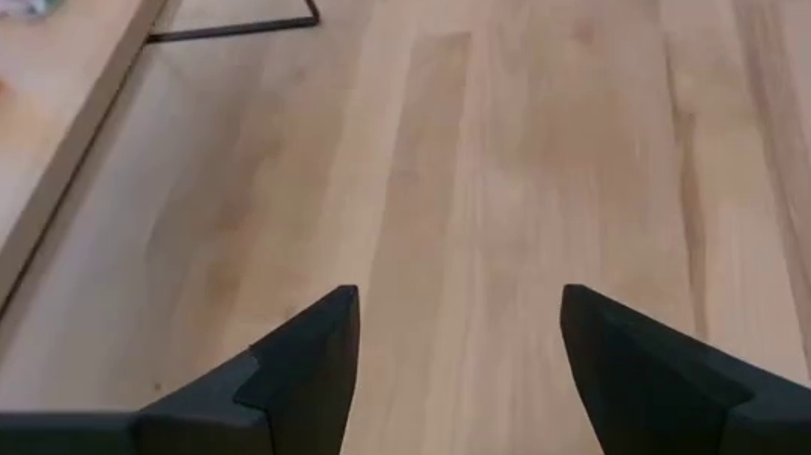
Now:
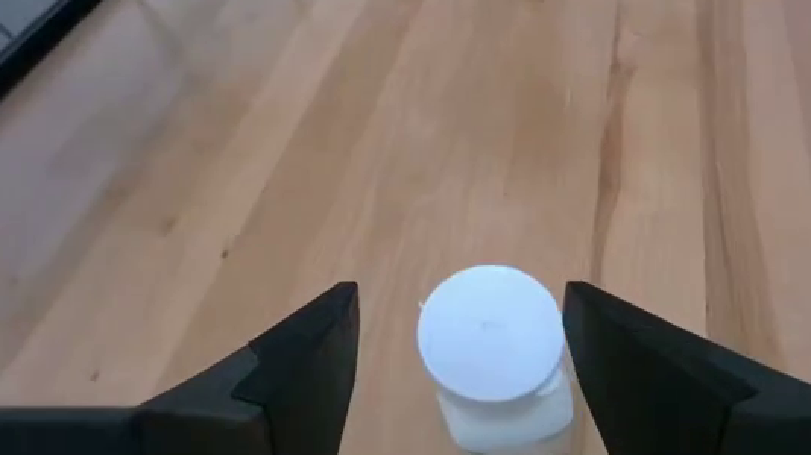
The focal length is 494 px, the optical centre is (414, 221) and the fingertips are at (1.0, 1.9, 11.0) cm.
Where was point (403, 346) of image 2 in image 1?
[544, 413]
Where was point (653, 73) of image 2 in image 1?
[714, 116]
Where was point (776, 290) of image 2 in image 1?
out of view
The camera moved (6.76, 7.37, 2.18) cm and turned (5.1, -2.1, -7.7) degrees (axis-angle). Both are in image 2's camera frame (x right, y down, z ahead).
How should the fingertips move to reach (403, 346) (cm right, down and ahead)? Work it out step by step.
Match in image 1: (544, 413)
Lens distortion: small
Without the rotation = (544, 413) rotated by (-5.1, 2.1, 7.7) degrees = (538, 486)
Shift in y = 486 - 346 = 140 px
Pixels from centre = 486 - 221 = 265 px
Depth = (focal length · move down - pixels from centre · move ahead) / shift = (494 · 7.37 - 265 · 2.18) / 140 = (3640.78 - 577.7) / 140 = 3063.08 / 140 = 21.9 cm
Right of the camera = (x - centre x) · depth / focal length = (403 - 414) · 21.9 / 494 = -0.5 cm
Down from the camera = (y - centre y) · depth / focal length = (346 - 221) · 21.9 / 494 = 5.5 cm
Offset = (right, down, depth) - fingertips = (-0.5, 5.5, 21.9) - (1.0, 1.9, 11.0) = (-1.5, 3.6, 10.9) cm
Between the fingers? no
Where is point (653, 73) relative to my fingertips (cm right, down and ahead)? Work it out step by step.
Match in image 1: (714, 116)
Lens distortion: small
Without the rotation = (714, 116) rotated by (-5.1, 2.1, 7.7) degrees = (744, 202)
Shift in y = 202 - 73 = 129 px
Pixels from centre = 202 - 221 = -19 px
Depth = (focal length · move down - pixels from centre · move ahead) / shift = (494 · 7.37 - (-19) · 2.18) / 129 = (3640.78 - (-41.42)) / 129 = 3682.2 / 129 = 28.5 cm
Right of the camera ≈ 14.0 cm
Down from the camera ≈ -8.7 cm
Offset = (right, down, depth) - fingertips = (14.0, -8.7, 28.5) - (1.0, 1.9, 11.0) = (13.0, -10.6, 17.5) cm
Between the fingers? no
